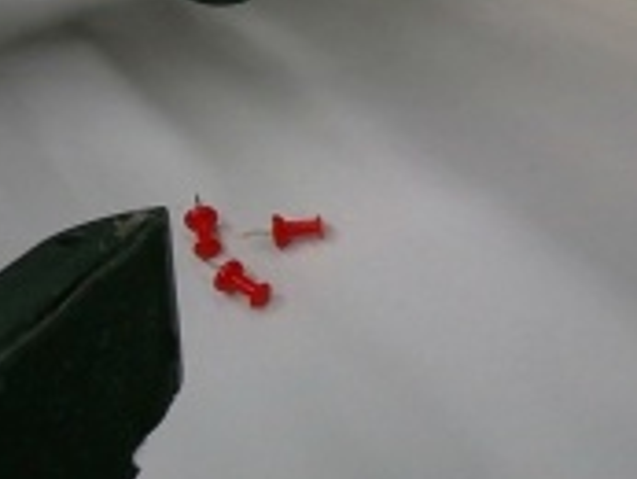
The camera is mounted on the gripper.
<question>I need to know which of the point at (476, 141) and the point at (119, 322) is farther from the camera. Use a full sentence.</question>
<answer>In this photo, of the point at (476, 141) and the point at (119, 322), the more distant one is the point at (476, 141).</answer>
<question>camera distance: the point at (605, 477) less than the point at (539, 116)? (yes/no)</question>
<answer>yes</answer>
<question>What's the distance to the pushpins at (237, 285) from the camera position? Use a full sentence.</question>
<answer>The z-distance from the camera to the pushpins at (237, 285) is 0.216 m.</answer>
<question>What's the distance to the point at (23, 93) from the camera position? Use a full sentence.</question>
<answer>The camera's distance to the point at (23, 93) comes out to 0.310 m.</answer>
